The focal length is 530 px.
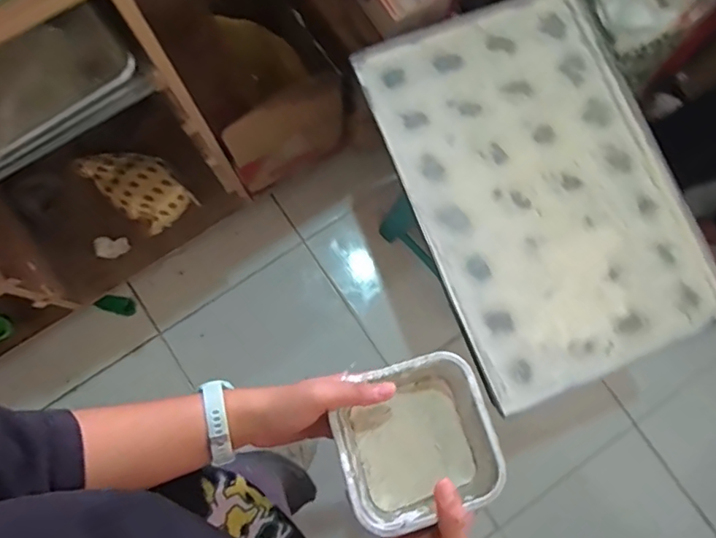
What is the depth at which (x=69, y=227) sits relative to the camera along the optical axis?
3.827ft

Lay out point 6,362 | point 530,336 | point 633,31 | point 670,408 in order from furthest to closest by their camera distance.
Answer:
point 670,408, point 6,362, point 633,31, point 530,336

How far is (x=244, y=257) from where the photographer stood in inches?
50.97

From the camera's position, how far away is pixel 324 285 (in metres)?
1.33

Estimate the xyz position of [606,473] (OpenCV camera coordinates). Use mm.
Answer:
(562, 461, 1173)

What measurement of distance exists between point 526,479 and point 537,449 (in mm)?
73

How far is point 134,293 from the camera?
1.25m

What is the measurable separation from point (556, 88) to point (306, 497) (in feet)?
3.19

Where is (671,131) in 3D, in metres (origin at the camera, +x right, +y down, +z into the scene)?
(0.651, -0.287, 1.079)

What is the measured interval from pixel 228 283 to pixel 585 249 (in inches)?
32.52

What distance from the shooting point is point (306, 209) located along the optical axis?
1286 millimetres

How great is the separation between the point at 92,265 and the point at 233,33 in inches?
23.08

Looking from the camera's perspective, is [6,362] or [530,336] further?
[6,362]

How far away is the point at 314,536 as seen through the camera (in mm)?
1075

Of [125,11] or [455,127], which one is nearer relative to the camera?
[125,11]

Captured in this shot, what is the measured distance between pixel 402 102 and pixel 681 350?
2.954 ft

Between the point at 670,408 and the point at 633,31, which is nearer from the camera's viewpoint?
the point at 633,31

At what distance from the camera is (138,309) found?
1259mm

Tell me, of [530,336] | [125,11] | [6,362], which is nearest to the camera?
[125,11]

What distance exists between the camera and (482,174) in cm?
84.0

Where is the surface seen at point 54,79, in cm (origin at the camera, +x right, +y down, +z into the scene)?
(-37.9, -23.7, 68.0)

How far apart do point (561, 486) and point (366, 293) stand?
2.076 ft

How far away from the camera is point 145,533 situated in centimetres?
24.2
